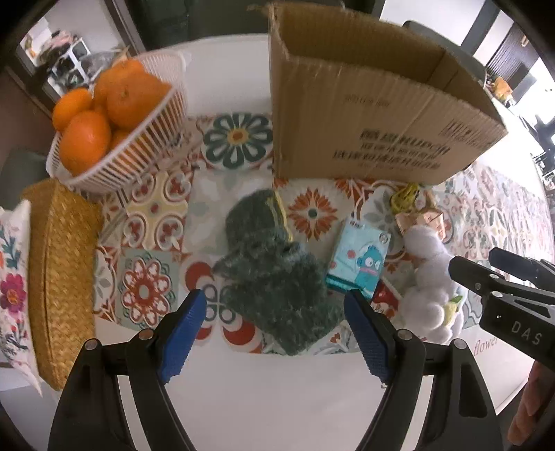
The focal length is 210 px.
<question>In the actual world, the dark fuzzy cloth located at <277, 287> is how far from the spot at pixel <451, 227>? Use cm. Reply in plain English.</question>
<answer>Roughly 25.3 centimetres.</answer>
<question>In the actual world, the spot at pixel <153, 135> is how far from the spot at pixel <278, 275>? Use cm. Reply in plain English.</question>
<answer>Roughly 21.0 centimetres.</answer>
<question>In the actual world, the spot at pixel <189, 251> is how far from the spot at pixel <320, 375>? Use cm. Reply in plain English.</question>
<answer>Roughly 19.4 centimetres.</answer>
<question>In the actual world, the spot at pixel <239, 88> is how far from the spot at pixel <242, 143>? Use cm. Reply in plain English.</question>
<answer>Roughly 11.6 centimetres.</answer>
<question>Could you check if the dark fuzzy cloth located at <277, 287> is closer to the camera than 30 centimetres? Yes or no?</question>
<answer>Yes</answer>
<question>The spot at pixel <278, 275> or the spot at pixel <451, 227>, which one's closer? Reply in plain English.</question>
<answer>The spot at pixel <278, 275>, I think.</answer>
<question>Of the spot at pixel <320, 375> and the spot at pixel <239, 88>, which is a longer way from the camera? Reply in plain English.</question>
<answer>The spot at pixel <239, 88>, by depth.</answer>
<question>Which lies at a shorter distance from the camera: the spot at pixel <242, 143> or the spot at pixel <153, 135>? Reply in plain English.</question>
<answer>That's the spot at pixel <153, 135>.</answer>
